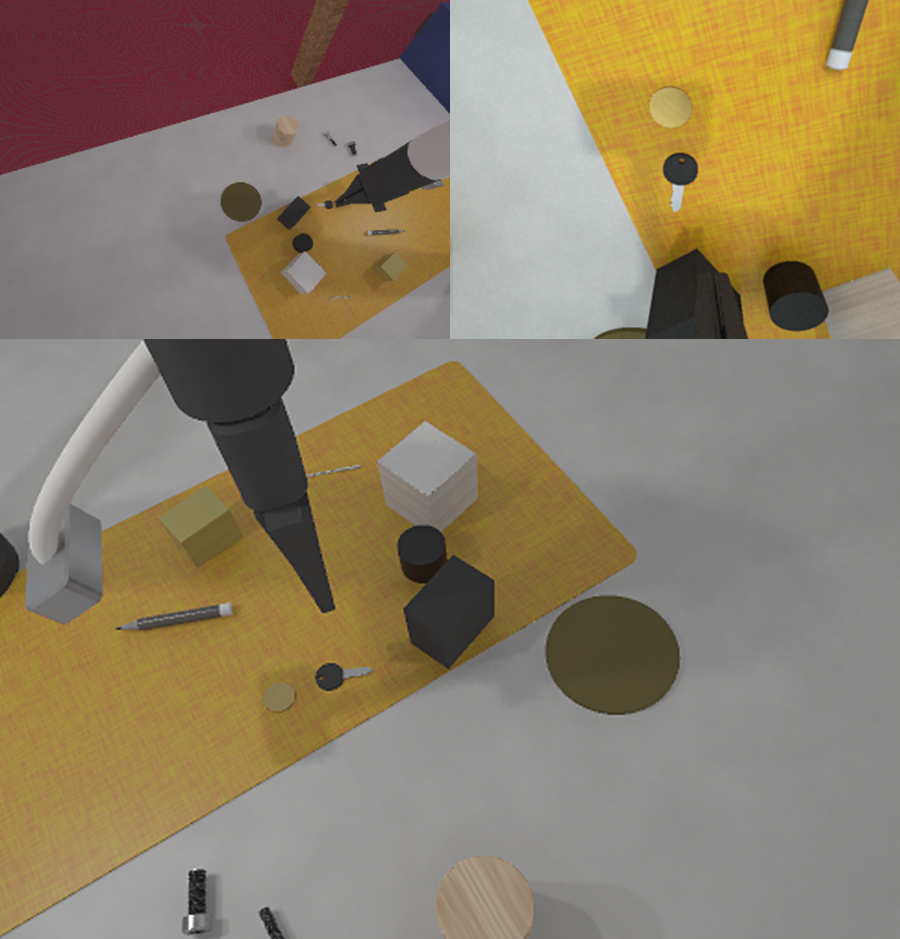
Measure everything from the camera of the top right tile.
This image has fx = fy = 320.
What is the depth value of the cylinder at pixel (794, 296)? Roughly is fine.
The cylinder at pixel (794, 296) sits about 0.21 m away.
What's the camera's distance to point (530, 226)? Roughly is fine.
Approximately 0.24 m.
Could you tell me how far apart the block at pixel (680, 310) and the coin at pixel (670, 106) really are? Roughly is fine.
Approximately 0.12 m.
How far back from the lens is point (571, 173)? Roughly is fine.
Around 0.21 m.
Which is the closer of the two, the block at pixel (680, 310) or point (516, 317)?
The block at pixel (680, 310) is closer to the camera.
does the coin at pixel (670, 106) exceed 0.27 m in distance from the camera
nope
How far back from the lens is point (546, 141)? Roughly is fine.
I'd estimate 0.20 m.
